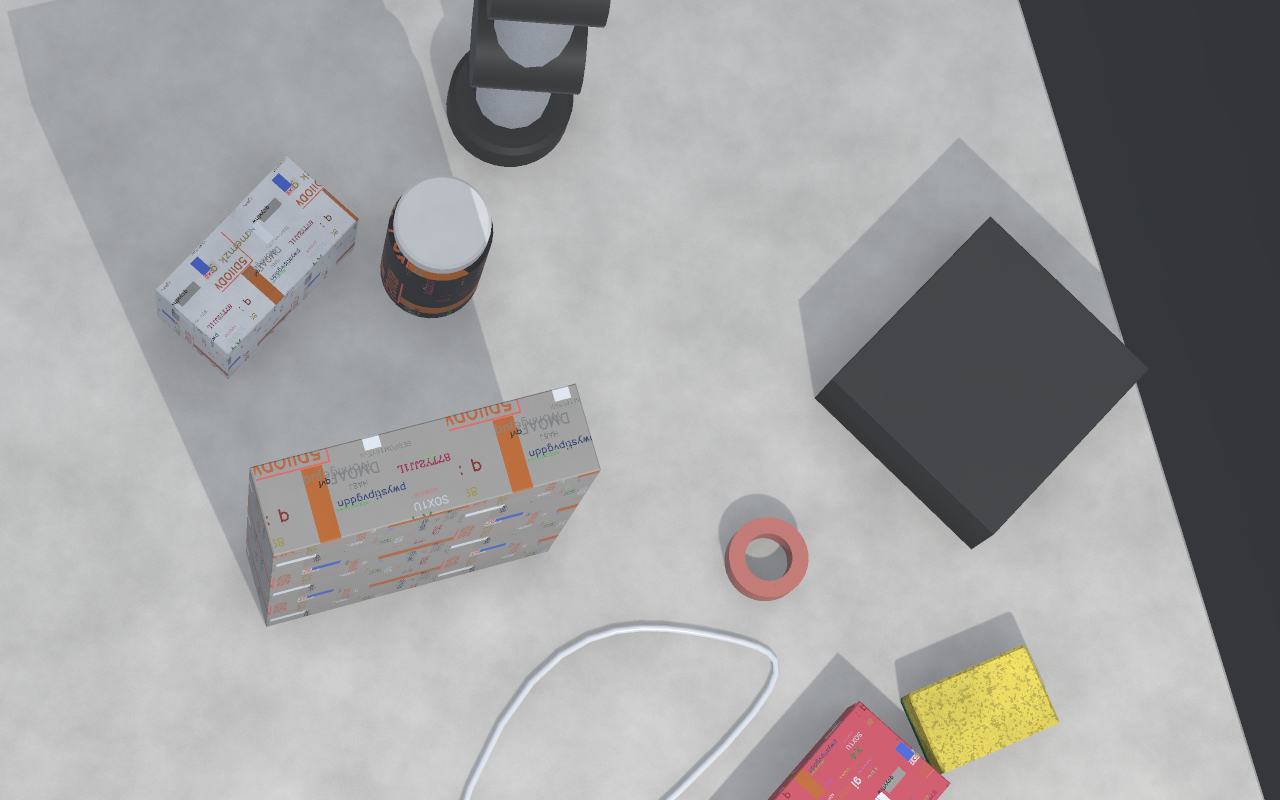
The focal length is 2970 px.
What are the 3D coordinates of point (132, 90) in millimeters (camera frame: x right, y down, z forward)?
(-343, -209, 2005)

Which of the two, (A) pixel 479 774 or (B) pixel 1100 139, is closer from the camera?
(A) pixel 479 774

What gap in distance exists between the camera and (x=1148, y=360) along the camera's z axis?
7.832 feet

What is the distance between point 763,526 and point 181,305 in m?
0.411

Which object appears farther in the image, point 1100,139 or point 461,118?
point 1100,139

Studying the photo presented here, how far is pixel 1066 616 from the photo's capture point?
2.016 metres

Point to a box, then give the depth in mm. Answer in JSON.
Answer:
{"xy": [256, 266], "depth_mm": 1916}

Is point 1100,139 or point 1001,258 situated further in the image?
point 1100,139

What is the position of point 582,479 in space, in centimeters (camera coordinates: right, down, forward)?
(-3.3, 4.6, 171.3)

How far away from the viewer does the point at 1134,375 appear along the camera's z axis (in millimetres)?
1994

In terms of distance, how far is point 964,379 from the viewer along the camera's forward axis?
6.486 feet

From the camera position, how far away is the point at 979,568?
2015 millimetres

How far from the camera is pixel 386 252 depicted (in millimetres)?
1931

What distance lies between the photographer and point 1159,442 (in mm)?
2407

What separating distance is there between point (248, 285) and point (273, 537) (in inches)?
11.62

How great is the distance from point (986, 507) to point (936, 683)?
121mm

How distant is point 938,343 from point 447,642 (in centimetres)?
38.1

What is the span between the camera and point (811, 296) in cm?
204.0
